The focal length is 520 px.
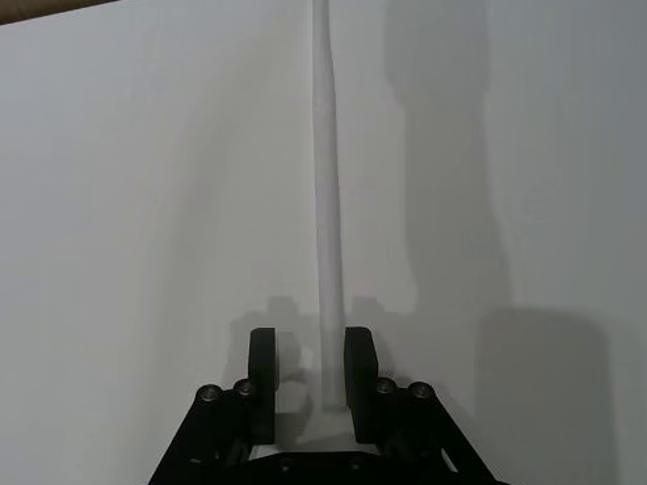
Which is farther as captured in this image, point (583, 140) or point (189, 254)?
point (583, 140)

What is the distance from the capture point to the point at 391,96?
0.241 metres

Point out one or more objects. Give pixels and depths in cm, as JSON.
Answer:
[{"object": "straw", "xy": [326, 185], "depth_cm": 21.5}]

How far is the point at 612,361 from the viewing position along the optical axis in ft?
0.600

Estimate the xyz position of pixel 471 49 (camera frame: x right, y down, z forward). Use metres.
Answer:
(0.073, -0.095, 0.258)

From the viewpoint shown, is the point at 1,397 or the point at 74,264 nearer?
the point at 1,397

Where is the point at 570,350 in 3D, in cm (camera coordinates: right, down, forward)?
(8.6, 3.8, 18.4)

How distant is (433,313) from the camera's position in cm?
18.9

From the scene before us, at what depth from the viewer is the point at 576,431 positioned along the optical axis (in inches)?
6.73

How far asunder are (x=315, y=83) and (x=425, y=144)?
2.37 inches

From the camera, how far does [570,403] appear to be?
175 millimetres

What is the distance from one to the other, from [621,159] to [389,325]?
128mm

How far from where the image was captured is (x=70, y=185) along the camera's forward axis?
0.211 meters

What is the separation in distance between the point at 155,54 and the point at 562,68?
0.197 metres

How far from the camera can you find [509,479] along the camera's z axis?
0.163 metres

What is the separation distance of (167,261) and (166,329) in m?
0.028

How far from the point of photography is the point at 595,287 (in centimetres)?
19.6

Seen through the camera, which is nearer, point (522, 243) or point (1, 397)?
point (1, 397)
